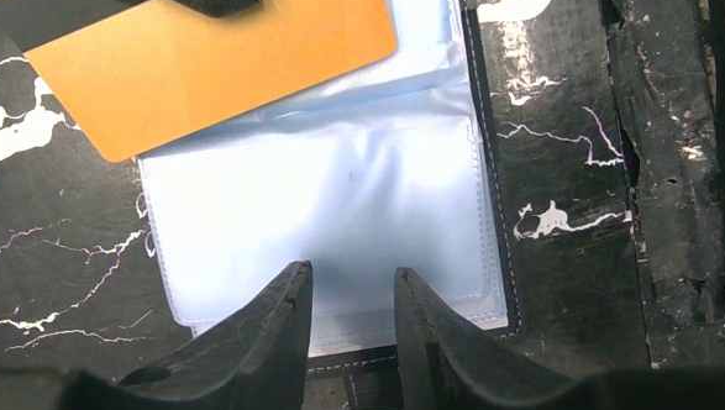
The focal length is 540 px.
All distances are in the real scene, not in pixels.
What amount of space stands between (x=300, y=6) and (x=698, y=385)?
12.0cm

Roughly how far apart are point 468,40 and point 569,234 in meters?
0.065

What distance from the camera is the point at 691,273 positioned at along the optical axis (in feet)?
0.568

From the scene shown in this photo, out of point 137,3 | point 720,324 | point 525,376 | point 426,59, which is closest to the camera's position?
point 525,376

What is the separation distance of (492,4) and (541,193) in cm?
5.6

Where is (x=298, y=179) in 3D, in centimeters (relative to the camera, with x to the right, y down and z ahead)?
(-1.8, -0.7, 15.3)

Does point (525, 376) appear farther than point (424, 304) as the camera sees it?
No

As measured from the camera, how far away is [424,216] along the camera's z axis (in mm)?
152

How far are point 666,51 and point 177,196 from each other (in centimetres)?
15.2

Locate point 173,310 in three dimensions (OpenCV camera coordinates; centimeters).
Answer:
(-6.0, 3.4, 16.9)

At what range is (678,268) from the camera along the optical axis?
17.4 cm

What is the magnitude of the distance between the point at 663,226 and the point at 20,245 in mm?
212

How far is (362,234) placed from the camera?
0.155m

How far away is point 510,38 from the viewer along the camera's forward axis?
0.499ft

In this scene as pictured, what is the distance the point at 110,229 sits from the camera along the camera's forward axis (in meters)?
0.172

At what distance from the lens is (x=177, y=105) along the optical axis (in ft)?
0.453

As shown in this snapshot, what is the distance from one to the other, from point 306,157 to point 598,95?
8.6 centimetres

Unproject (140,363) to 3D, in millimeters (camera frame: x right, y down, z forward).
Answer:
(-76, 55, 181)

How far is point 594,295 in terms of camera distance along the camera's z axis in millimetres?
165

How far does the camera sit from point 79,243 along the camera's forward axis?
0.571ft

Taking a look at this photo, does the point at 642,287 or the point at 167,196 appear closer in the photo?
the point at 167,196

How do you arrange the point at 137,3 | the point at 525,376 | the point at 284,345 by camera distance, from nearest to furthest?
the point at 525,376
the point at 284,345
the point at 137,3

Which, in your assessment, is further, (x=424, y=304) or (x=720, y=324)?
(x=720, y=324)
